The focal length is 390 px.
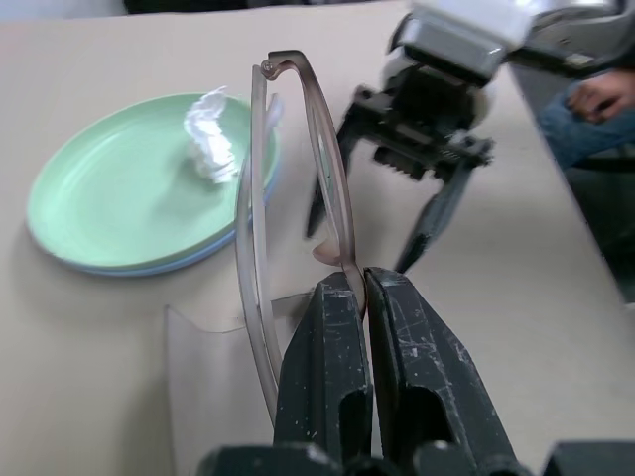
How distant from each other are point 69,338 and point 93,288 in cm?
3.8

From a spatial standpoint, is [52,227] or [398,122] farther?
[52,227]

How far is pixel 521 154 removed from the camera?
1.074 ft

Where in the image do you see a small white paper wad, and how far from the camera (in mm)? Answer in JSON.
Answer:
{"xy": [210, 140], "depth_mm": 292}

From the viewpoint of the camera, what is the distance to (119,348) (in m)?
0.247

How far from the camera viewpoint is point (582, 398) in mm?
221

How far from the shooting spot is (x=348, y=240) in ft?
0.361

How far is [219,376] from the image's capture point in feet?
0.757

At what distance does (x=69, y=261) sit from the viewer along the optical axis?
258 mm

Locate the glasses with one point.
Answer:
(338, 190)

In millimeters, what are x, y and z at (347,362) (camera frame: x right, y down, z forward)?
(5, 20, 65)

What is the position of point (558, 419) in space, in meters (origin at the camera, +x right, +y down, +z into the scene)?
(0.133, 0.101, 0.215)

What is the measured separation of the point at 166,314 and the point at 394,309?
0.219 m

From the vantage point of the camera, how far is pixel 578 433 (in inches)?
8.32

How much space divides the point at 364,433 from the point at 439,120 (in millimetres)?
177

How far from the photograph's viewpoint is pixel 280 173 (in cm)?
32.2

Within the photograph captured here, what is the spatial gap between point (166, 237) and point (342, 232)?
0.678 ft

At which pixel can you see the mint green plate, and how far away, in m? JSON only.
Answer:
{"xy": [109, 198], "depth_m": 0.316}

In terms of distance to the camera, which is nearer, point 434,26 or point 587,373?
point 434,26

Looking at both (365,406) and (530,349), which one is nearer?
(365,406)
